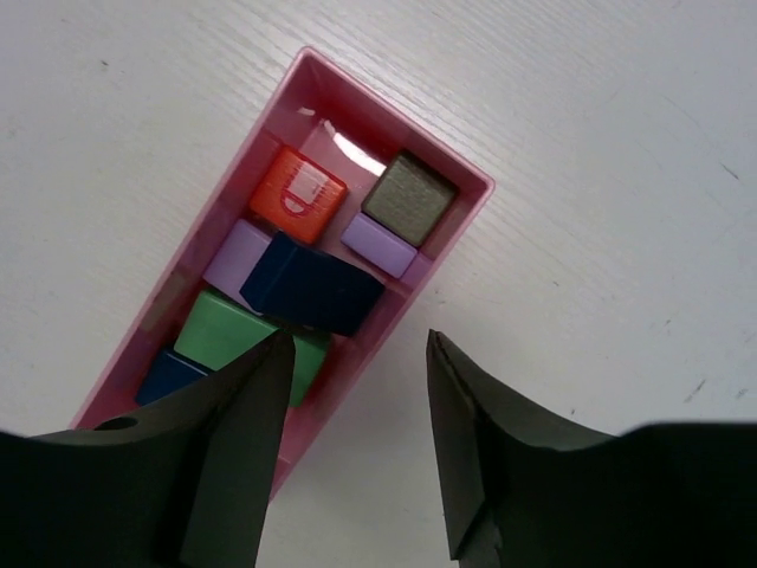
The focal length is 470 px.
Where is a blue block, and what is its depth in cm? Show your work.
Location: (301, 284)
Edges: (296, 323), (328, 254)
Size in the image = sqrt((328 - 296)^2 + (323 - 254)^2) = 76 px
True size ≈ 3.0 cm
Depth = focal length * true size / size in the image = 470 * 3.0 / 76 = 18.6 cm
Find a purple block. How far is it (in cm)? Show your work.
Location: (367, 237)
Edges: (349, 226), (407, 264)
Size in the image = sqrt((407 - 349)^2 + (264 - 226)^2) = 69 px
True size ≈ 2.8 cm
Depth = focal length * true size / size in the image = 470 * 2.8 / 69 = 19.1 cm
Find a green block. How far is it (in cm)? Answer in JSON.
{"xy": [219, 330], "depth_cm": 19.3}
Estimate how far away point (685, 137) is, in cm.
21.7
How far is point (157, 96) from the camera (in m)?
0.208
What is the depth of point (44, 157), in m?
0.211
